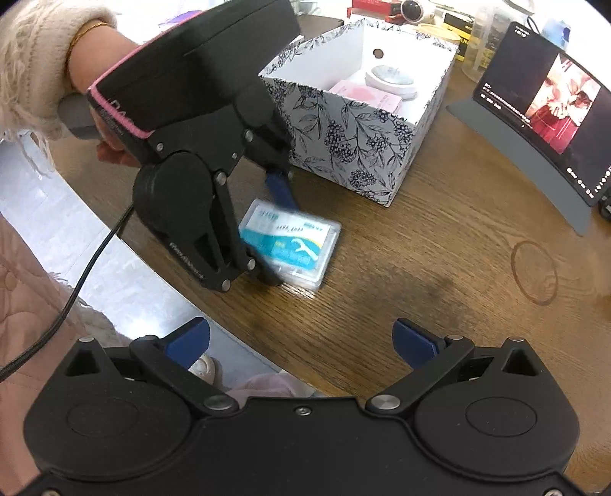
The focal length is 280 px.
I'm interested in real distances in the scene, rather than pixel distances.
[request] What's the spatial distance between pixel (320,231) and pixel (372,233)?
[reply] About 5.6cm, straight-line.
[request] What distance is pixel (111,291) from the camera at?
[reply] About 99.8cm from the camera.
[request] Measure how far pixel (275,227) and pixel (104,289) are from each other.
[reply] The distance is about 114.3cm.
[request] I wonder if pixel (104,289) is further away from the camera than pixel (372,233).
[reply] yep
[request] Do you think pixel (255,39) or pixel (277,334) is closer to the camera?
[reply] Pixel (255,39) sits closer.
